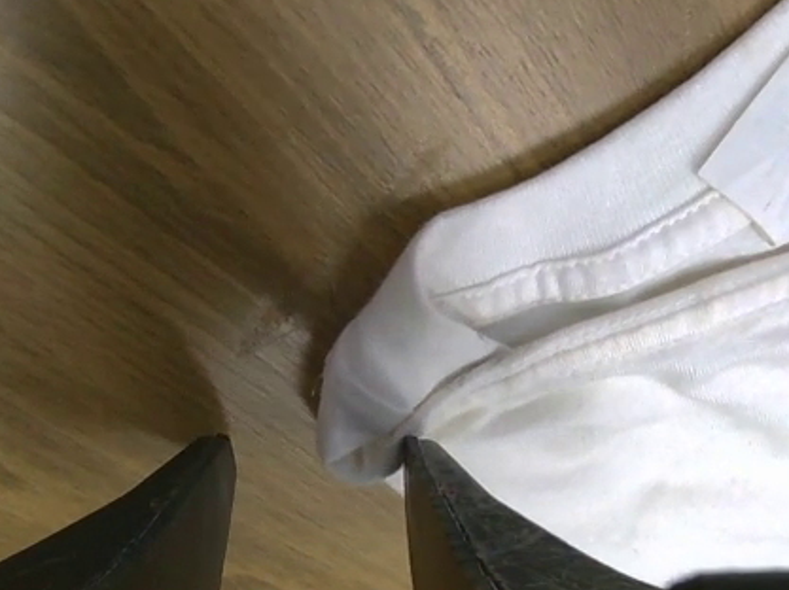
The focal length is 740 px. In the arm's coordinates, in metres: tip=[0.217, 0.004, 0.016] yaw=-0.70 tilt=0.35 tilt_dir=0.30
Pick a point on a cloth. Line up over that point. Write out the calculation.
Cloth: at (674, 343)
Going straight down, the gripper lands at: (314, 442)
Gap right in the image ≈ 0.073 m
Gap up in the image ≈ 0.019 m
Image right, in the arm's axes = (cos(yaw), sin(yaw)) = (cos(-0.70), sin(-0.70)) = (0.765, -0.644)
Image up, in the arm's axes = (-sin(yaw), cos(yaw)) = (0.644, 0.765)
Move = gap right × image right + gap up × image up = 0.073 × (0.765, -0.644) + 0.019 × (0.644, 0.765) = (0.068, -0.032) m
Target = tip + move = (0.217, 0.004) + (0.068, -0.032) = (0.285, -0.028) m
Distance to move = √(0.068² + (-0.032)²) = 0.075 m
Lined up already (within 0.02 m)? 0.075 ≥ 0.02, so no
